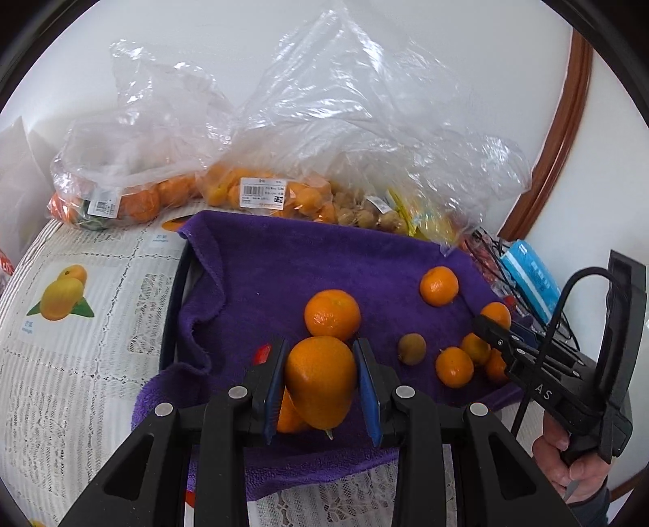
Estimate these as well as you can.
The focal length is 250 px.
Report the depth value at the small brownish fruit @ (x=412, y=349).
0.182 m.

Next: depth of the spot at pixel (x=375, y=210) minus depth of the spot at pixel (x=482, y=311).
0.127 m.

For the purple towel @ (x=325, y=260) and the spot at pixel (x=389, y=341), whose distance to the camera is larger?
The purple towel @ (x=325, y=260).

Checking: how far is the spot at pixel (x=476, y=307) from my camera right now?
0.258 m.

For this photo, is the spot at pixel (x=363, y=274) or the spot at pixel (x=487, y=110) closer to the camera?
The spot at pixel (x=363, y=274).

What is the depth value of the spot at pixel (x=187, y=311)?
0.140 m.

